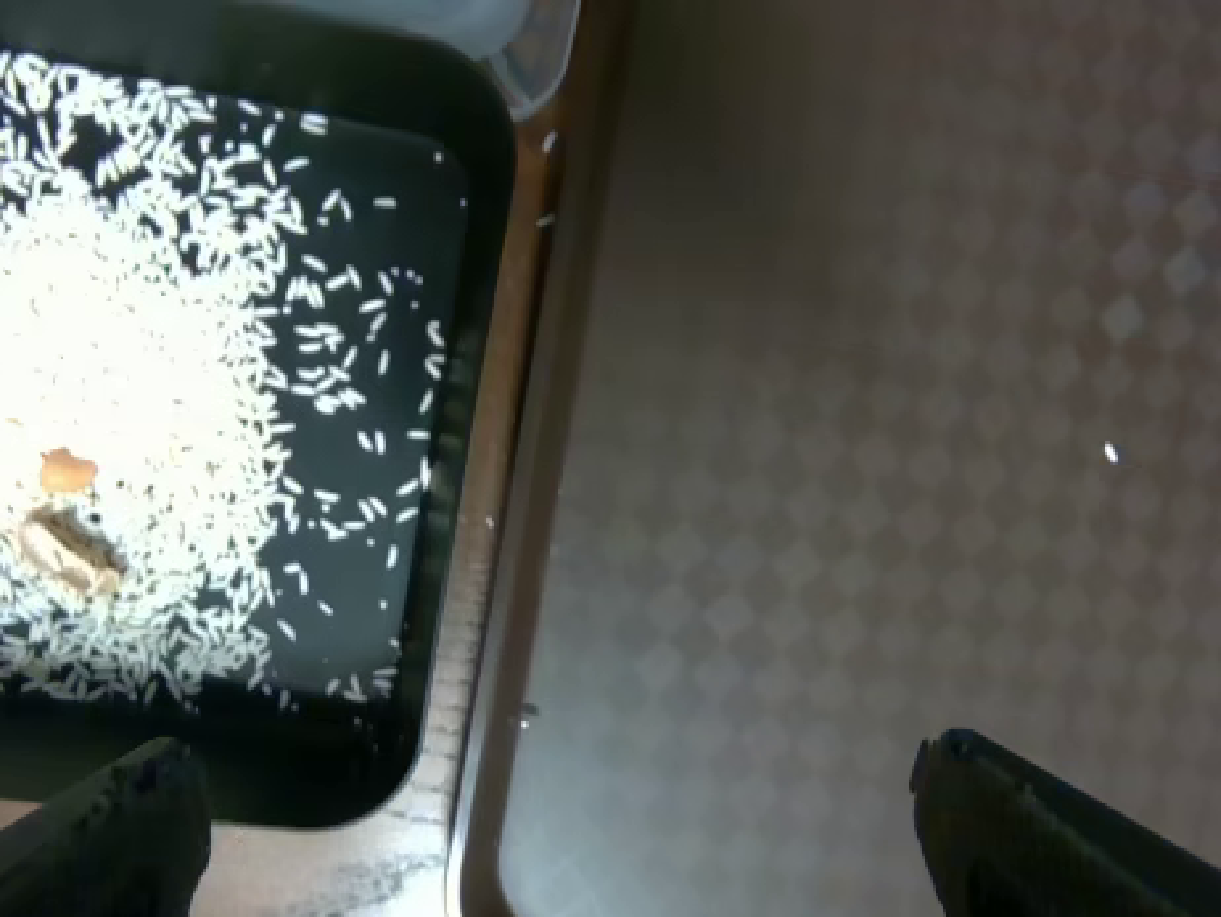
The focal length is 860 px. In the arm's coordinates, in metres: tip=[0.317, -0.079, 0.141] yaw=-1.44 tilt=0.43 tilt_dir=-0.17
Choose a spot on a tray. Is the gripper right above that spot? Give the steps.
Tray: pixel (299, 730)
Spot straight below the gripper: (481, 573)
Gap right in the image ≈ -0.050 m
Gap up in the image ≈ -0.045 m
Image right, in the arm's axes = (cos(yaw), sin(yaw)) = (cos(-1.44), sin(-1.44)) = (0.130, -0.991)
Image up, in the arm's axes = (-sin(yaw), cos(yaw)) = (0.991, 0.130)
Move = gap right * image right + gap up * image up = -0.050 * (0.130, -0.991) + (-0.045) * (0.991, 0.130) = (-0.051, 0.044) m
Target = tip + move = (0.317, -0.079) + (-0.051, 0.044) = (0.266, -0.035) m
Distance to move = sqrt((-0.051)^2 + 0.044^2) = 0.067 m
Lined up (within 0.02 m)? 0.067 >= 0.02, so no
